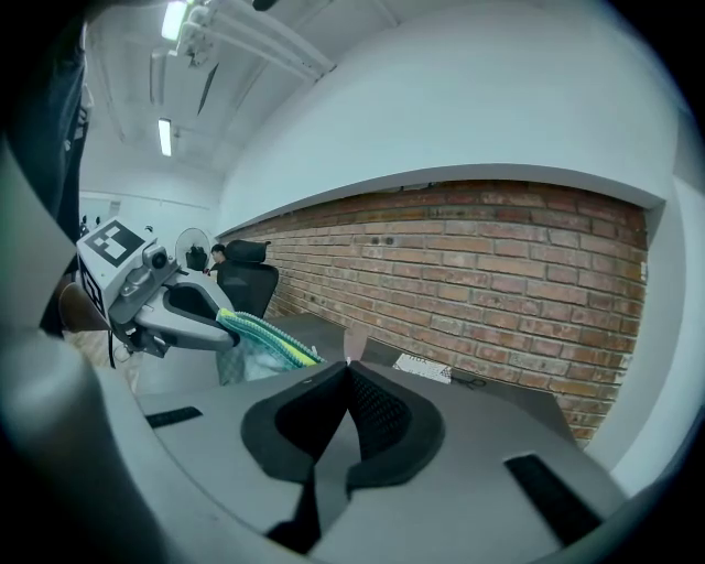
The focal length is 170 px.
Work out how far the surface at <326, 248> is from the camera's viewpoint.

about 94.8cm

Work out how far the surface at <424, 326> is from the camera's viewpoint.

about 59.6cm

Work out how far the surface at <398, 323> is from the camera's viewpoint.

about 66.5cm

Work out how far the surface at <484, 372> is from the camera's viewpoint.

about 44.7cm

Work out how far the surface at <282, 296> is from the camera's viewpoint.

about 126.2cm

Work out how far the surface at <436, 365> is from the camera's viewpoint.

about 47.4cm

